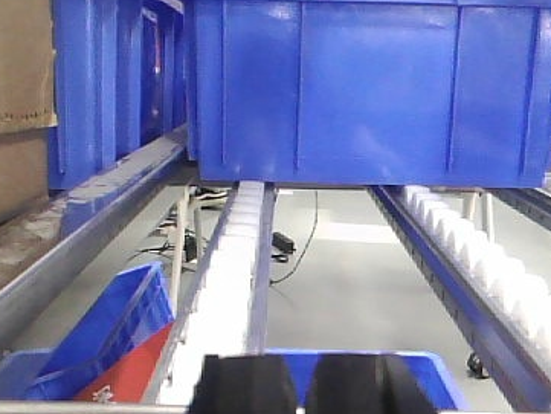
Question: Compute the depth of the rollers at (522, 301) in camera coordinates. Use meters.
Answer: Around 0.377 m.

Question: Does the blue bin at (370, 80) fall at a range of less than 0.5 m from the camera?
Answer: Nope.

